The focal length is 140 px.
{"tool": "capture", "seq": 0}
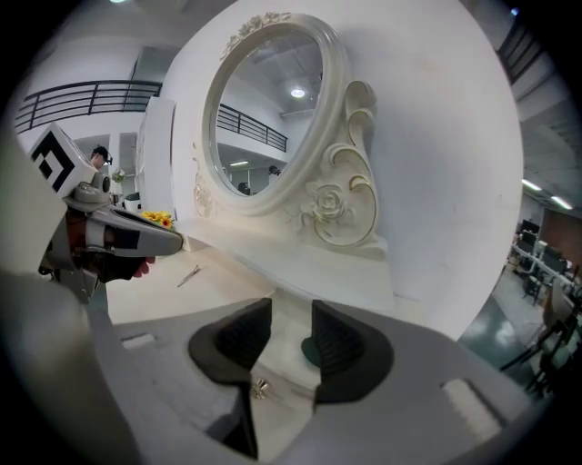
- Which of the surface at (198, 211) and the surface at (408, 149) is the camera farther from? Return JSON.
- {"answer": "surface at (198, 211)"}
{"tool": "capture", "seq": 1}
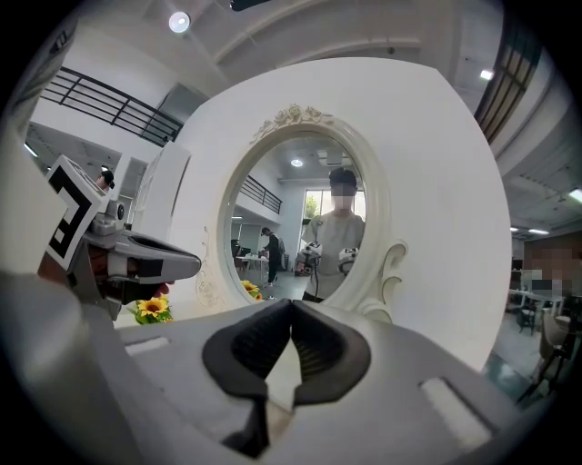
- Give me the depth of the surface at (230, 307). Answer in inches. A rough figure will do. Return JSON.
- {"answer_in": 14}
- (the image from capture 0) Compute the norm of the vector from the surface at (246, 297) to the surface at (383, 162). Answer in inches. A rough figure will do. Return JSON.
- {"answer_in": 15}
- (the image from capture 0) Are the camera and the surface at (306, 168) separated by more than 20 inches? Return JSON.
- {"answer": false}
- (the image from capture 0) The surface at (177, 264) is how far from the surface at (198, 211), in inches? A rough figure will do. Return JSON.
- {"answer_in": 10}
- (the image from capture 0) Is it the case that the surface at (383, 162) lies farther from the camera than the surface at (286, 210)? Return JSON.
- {"answer": false}
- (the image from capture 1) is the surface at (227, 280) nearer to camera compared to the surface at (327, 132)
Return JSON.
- {"answer": false}
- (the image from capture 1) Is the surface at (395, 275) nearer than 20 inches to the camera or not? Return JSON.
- {"answer": true}
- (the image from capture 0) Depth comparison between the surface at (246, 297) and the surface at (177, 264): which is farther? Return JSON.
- {"answer": "surface at (177, 264)"}
